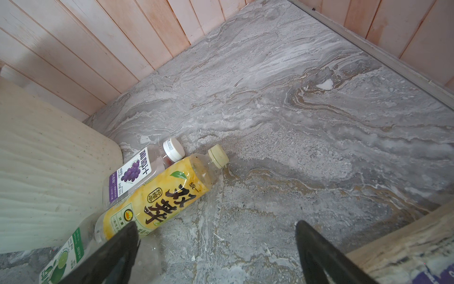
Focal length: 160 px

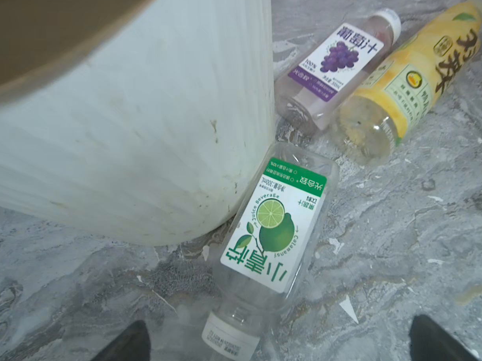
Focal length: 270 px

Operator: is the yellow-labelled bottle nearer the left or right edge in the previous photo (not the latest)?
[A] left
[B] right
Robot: A
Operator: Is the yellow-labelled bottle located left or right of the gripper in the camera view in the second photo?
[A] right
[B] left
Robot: A
